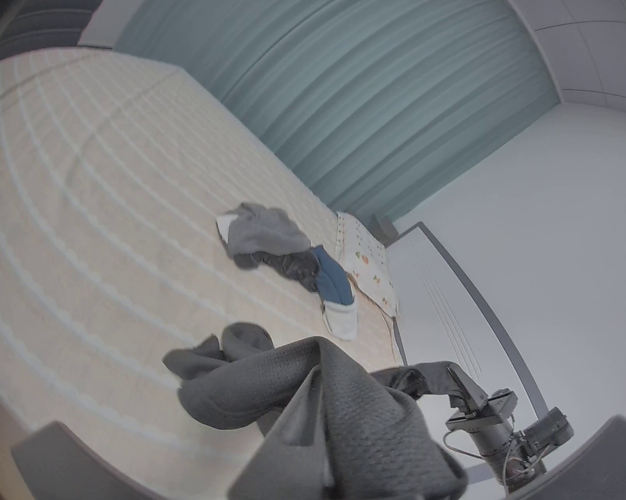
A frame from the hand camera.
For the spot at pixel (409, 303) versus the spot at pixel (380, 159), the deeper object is the spot at pixel (380, 159).
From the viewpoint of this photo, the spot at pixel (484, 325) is 23.1 inches away.
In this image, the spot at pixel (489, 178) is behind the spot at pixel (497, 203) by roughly 7.1 inches.
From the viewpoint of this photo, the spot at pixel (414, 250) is 47.9 inches away.
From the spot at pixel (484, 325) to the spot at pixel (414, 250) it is 27.4 inches.
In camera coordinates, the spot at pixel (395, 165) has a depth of 57.9 inches.
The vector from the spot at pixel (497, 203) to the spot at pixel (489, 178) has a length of 13.4 inches.
